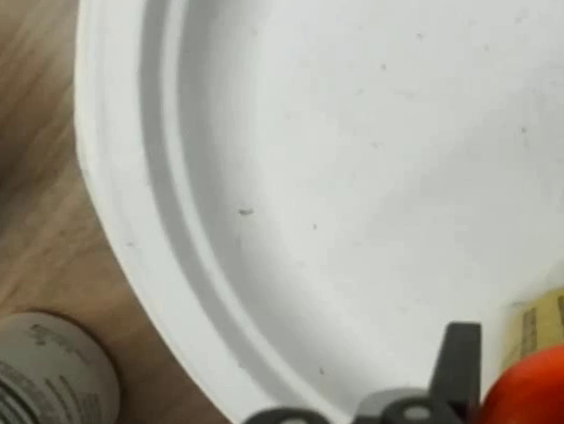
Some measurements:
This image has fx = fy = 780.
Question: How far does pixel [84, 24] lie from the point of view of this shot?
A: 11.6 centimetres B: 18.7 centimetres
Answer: B: 18.7 centimetres

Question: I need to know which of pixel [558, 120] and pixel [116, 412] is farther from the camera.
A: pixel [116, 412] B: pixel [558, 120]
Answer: A: pixel [116, 412]

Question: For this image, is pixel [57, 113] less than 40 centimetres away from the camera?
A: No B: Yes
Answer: B: Yes

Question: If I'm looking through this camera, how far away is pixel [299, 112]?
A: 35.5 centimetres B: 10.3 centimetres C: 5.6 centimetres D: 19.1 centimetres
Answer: D: 19.1 centimetres

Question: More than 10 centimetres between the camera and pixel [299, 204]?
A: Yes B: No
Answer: A: Yes

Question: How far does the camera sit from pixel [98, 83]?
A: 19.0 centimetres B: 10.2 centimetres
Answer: A: 19.0 centimetres

